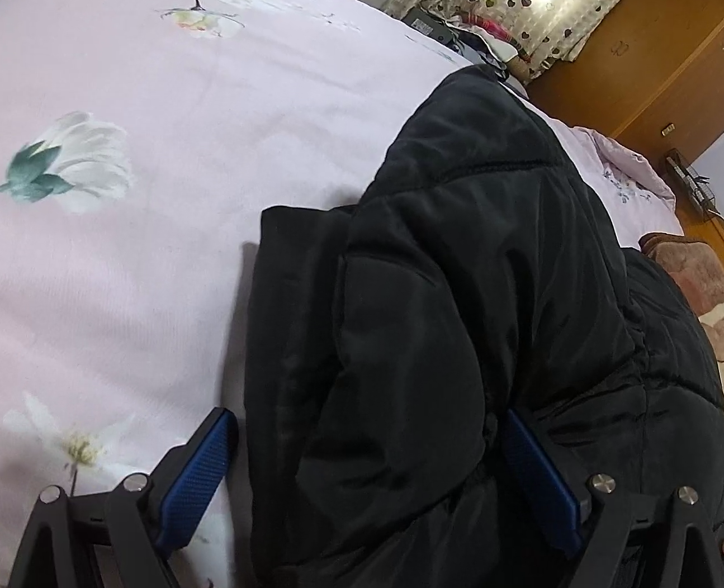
<question>Give the depth of the jacket seen at (454, 333) relative to the camera. Give it in m. No need to be exact.</question>
<answer>roughly 0.08 metres</answer>
<question>Say the depth of the surface at (165, 408). Give it in m. No need to be exact.</question>
<answer>roughly 0.09 metres</answer>
<question>Of the bed seen at (118, 266) and the surface at (607, 129), which is a longer way from the camera?</question>
<answer>the surface at (607, 129)</answer>
